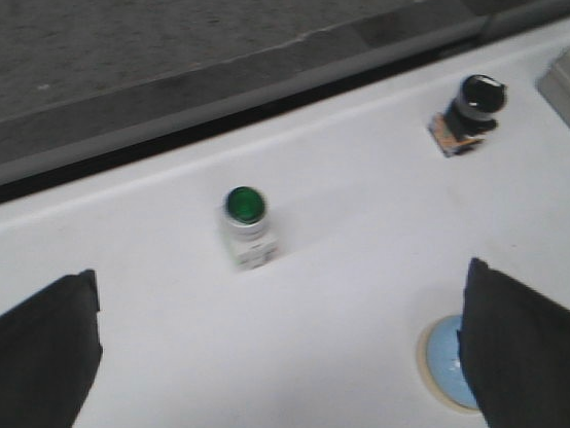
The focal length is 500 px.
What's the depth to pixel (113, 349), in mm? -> About 332 millimeters from the camera.
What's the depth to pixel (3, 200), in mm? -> About 365 millimeters from the camera.
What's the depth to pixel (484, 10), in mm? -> About 402 millimeters from the camera.
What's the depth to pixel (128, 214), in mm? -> About 371 millimeters from the camera.
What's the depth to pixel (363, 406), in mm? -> About 334 millimeters from the camera.
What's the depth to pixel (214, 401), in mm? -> About 327 millimeters from the camera.
